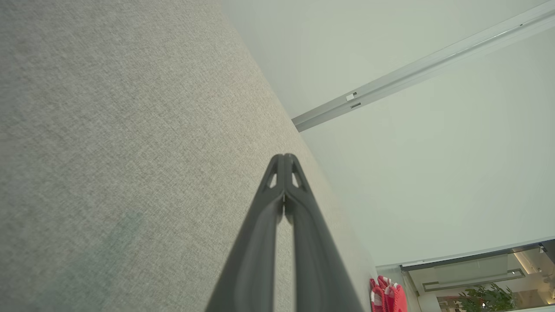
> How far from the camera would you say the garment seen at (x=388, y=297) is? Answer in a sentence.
The garment seen at (x=388, y=297) appears at a camera distance of 42.6 centimetres.
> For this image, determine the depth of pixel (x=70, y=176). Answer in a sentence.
The camera sees pixel (x=70, y=176) at a depth of 10.6 centimetres.
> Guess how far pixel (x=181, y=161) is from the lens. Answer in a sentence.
The distance between the lens and pixel (x=181, y=161) is 16.7 centimetres.
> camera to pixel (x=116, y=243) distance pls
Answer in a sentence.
The scene depth at pixel (x=116, y=243) is 11.5 centimetres.
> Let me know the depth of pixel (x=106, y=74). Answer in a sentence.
The camera sees pixel (x=106, y=74) at a depth of 13.8 centimetres.
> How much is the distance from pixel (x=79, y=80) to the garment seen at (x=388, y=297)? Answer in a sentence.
Pixel (x=79, y=80) and the garment seen at (x=388, y=297) are 58.0 centimetres apart.
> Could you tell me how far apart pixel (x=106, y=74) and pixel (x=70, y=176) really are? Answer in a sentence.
The distance from pixel (x=106, y=74) to pixel (x=70, y=176) is 7.3 centimetres.
